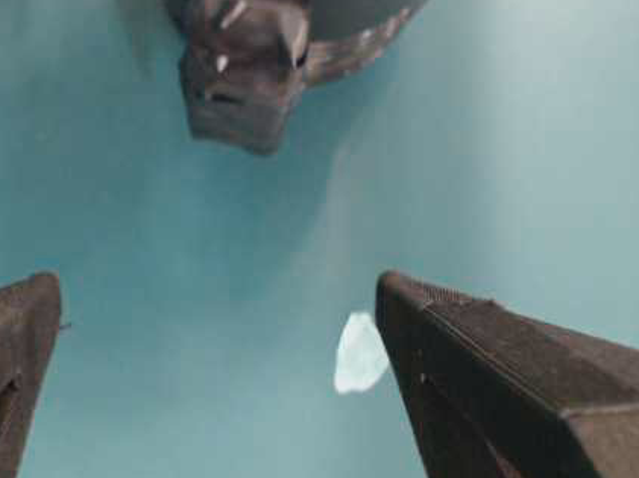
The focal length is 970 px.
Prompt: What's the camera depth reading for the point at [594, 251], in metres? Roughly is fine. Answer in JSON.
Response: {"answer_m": 0.23}

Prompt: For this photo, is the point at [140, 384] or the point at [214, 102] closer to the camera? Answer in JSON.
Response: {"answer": "point at [214, 102]"}

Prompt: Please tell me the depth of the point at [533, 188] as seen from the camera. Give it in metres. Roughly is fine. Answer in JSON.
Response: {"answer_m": 0.24}

